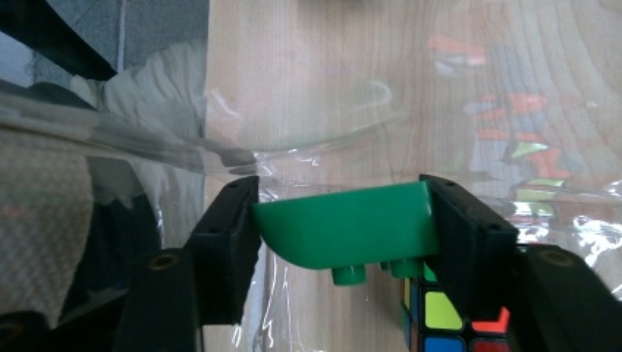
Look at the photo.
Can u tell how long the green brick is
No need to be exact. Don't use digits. Four centimetres.
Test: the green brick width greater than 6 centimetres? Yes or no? No.
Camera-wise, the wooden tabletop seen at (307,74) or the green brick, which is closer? The green brick.
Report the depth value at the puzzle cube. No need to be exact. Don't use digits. Thirteen centimetres.
